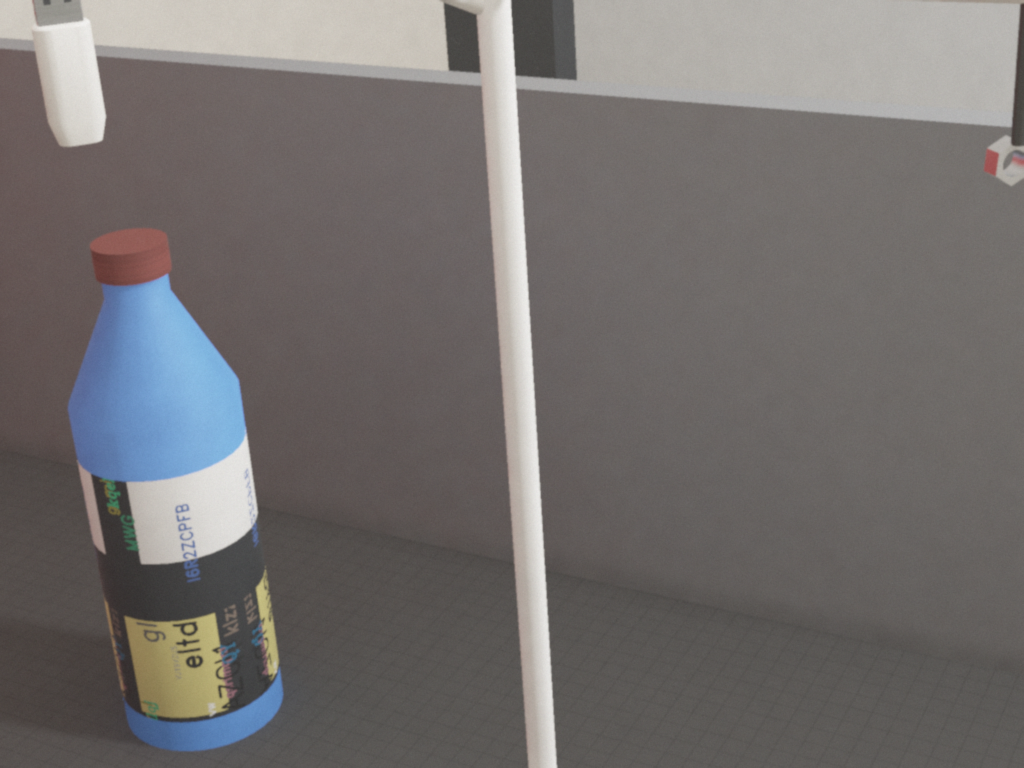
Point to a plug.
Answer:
(68,72)

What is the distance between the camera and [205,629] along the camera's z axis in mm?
692

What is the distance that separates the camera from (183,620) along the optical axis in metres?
0.688

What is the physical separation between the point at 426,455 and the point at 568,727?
19.9cm

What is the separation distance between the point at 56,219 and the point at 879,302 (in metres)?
0.465

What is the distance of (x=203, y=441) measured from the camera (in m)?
0.662

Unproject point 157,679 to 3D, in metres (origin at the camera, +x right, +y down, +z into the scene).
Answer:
(-0.150, 0.125, 0.701)

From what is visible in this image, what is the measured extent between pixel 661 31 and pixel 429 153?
11.416 ft

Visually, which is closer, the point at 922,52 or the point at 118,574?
the point at 118,574

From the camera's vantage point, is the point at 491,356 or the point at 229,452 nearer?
the point at 229,452

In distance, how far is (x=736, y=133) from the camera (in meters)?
0.710

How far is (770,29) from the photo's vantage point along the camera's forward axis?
3836 millimetres

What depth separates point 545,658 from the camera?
1.867 ft

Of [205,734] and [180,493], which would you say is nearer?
[180,493]

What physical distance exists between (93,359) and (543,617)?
0.220m

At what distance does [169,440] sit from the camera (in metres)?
0.654

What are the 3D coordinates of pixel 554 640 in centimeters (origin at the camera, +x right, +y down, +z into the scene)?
(2.0, 12.0, 77.5)

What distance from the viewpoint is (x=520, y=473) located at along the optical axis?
0.537m
